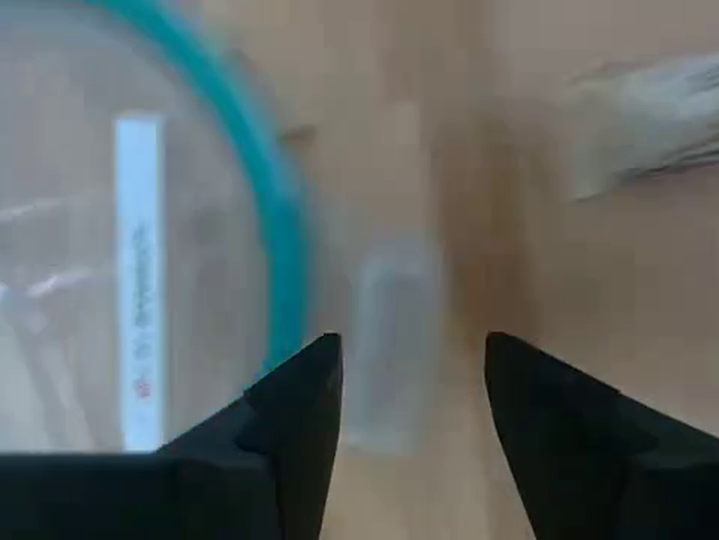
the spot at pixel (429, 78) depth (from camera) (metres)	0.122
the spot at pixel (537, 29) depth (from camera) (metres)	0.114
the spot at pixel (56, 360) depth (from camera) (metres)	0.165
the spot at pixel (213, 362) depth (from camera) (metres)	0.149
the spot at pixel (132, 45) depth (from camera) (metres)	0.144
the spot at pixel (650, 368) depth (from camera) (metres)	0.116
